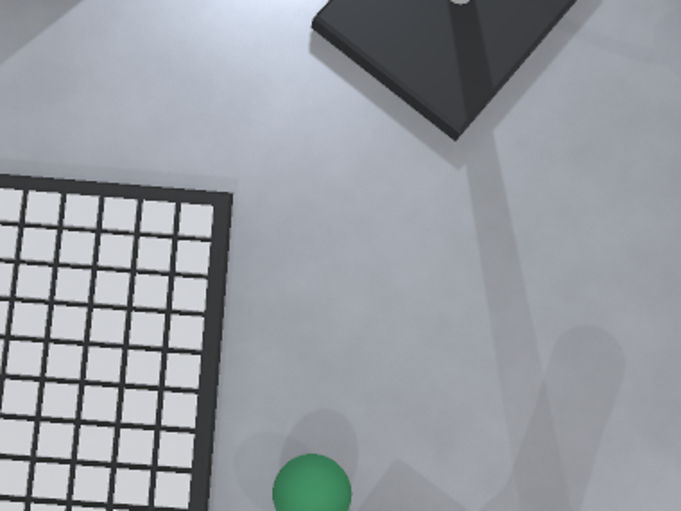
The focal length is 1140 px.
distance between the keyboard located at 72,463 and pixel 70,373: 4.3 cm
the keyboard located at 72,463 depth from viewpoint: 52.4 cm
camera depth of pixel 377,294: 58.0 cm
